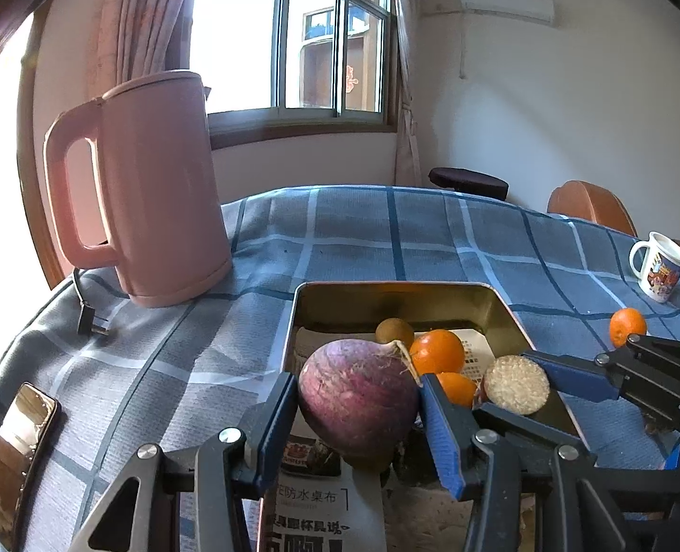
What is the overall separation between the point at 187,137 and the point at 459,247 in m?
0.33

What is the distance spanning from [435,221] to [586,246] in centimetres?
27.5

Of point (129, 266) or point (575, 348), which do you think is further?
point (129, 266)

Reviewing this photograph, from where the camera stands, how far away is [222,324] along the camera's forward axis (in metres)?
0.23

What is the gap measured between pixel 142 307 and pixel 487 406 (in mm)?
314

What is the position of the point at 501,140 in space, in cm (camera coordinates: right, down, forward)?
(132.8, -118.7, 199.5)

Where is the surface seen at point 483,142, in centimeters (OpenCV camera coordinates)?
(120.2, -117.8, 209.4)

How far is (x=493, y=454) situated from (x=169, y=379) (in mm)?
204

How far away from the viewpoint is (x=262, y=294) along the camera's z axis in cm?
27.0

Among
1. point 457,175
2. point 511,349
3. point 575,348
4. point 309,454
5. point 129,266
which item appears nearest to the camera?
point 309,454

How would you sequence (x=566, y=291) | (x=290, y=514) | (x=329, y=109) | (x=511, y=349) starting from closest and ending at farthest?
(x=290, y=514), (x=511, y=349), (x=566, y=291), (x=329, y=109)

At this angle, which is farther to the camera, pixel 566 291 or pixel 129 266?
pixel 566 291

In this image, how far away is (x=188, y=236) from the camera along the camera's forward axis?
260 mm

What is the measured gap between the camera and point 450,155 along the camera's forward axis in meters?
2.32

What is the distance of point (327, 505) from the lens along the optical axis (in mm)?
109

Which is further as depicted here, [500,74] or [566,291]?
[500,74]

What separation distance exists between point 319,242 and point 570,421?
307 millimetres

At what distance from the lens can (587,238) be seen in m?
0.35

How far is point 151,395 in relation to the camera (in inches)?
6.30

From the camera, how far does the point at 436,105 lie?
85.41 inches

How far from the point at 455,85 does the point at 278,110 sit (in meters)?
1.69

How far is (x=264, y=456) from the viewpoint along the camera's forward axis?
6.8 centimetres

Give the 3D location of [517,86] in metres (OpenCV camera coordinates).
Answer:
(1.402, -1.609, 1.679)
